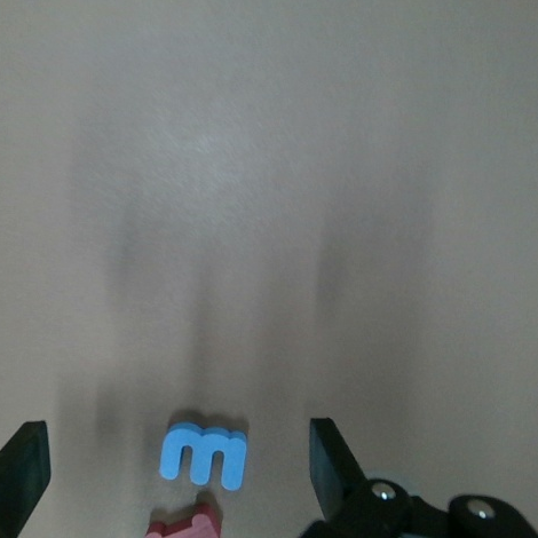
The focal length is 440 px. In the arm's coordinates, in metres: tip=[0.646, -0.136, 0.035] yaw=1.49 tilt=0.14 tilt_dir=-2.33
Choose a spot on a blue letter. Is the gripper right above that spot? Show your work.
Blue letter: pixel (205, 441)
Spot straight below the gripper: (194, 394)
Offset right in the image ≈ 0.007 m
Offset up in the image ≈ -0.019 m
Image right, in the arm's axes = (cos(yaw), sin(yaw)) = (cos(1.49), sin(1.49)) = (0.081, 0.997)
Image up, in the arm's axes = (-sin(yaw), cos(yaw)) = (-0.997, 0.081)
Move = offset right * image right + offset up * image up = 0.007 * (0.081, 0.997) + (-0.019) * (-0.997, 0.081) = (0.020, 0.005) m
Target = tip + move = (0.646, -0.136) + (0.020, 0.005) = (0.666, -0.131) m
Length of the move = sqrt(0.020^2 + 0.005^2) = 0.021 m
Lined up (within 0.02 m)? 0.021 >= 0.02, so no
